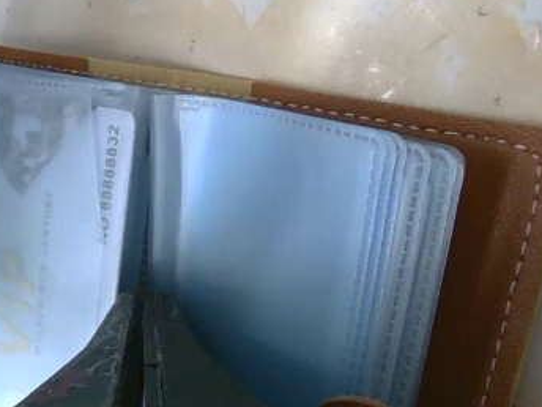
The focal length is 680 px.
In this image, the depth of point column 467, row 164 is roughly 10.8 centimetres.
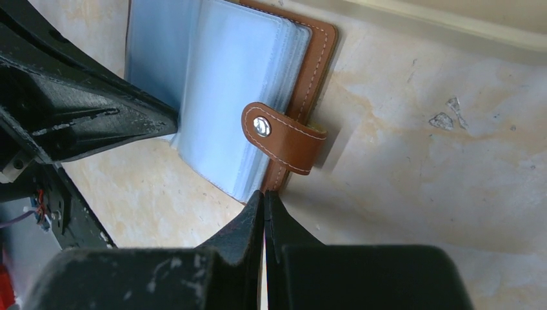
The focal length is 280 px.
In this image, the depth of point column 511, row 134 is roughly 9.1 centimetres.
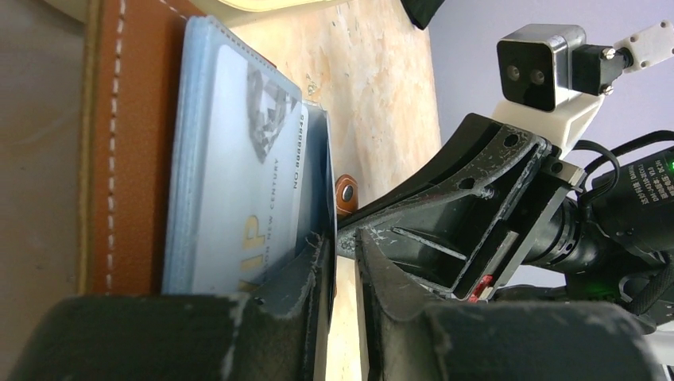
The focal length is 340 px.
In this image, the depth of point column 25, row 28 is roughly 7.6 centimetres.
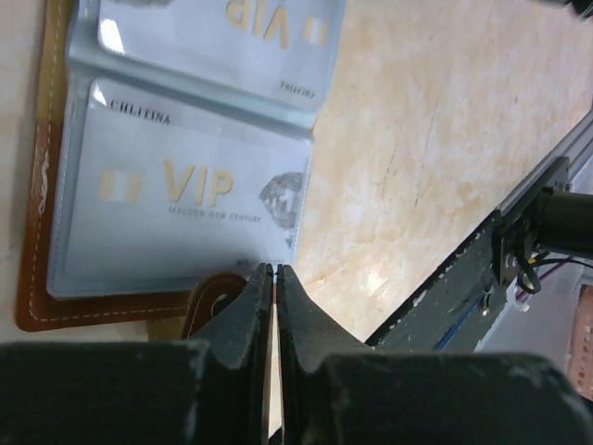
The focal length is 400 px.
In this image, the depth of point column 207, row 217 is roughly 13.2 centimetres.
